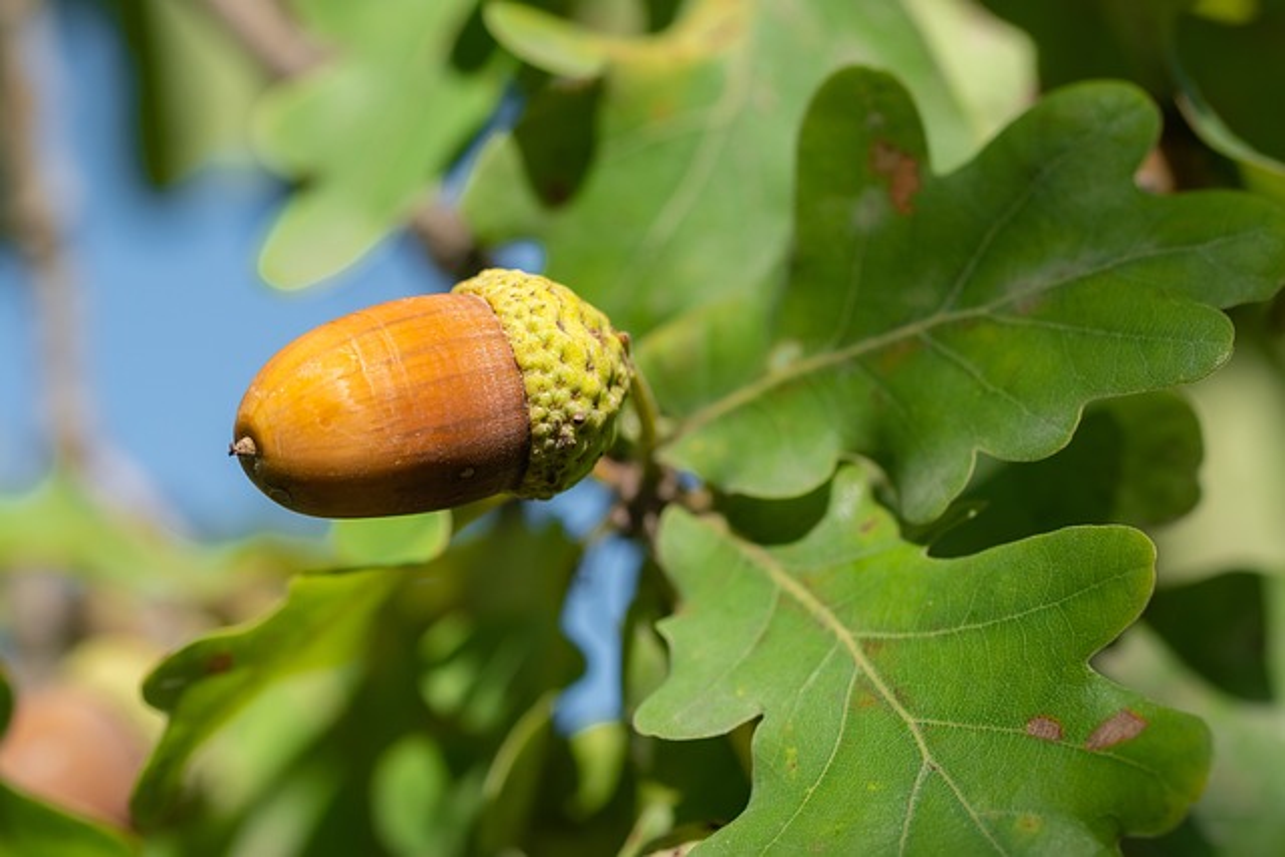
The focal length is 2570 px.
[request] Between the acorn located at <438, 402> and the shaded leaf located at <362, 697>, which is nearer the lens?
[reply] Of the shaded leaf located at <362, 697> and the acorn located at <438, 402>, the one in front from the camera's view is the acorn.
[request] Between the bumpy green cap located at <559, 374> and pixel <510, 675>, which is nearer the lens?
[reply] Of pixel <510, 675> and the bumpy green cap located at <559, 374>, the one in front from the camera's view is the bumpy green cap located at <559, 374>.
[request] Between pixel <340, 691> and the acorn stem, which is nearer the lens?
[reply] Of the acorn stem and pixel <340, 691>, the one in front from the camera's view is the acorn stem.
[request] Between pixel <396, 721> and pixel <886, 402>, which is nearer the lens?
[reply] Of pixel <886, 402> and pixel <396, 721>, the one in front from the camera's view is pixel <886, 402>.
[request] What is the Euclidean distance between the bumpy green cap located at <559, 374> and the shaded leaf located at <362, 697>?
[reply] Measured point to point, the bumpy green cap located at <559, 374> and the shaded leaf located at <362, 697> are 0.080 meters apart.
[request] how far is pixel <340, 691> from the acorn located at <438, 402> in real life
[reply] The estimated distance from pixel <340, 691> to the acorn located at <438, 402> is 0.089 meters.
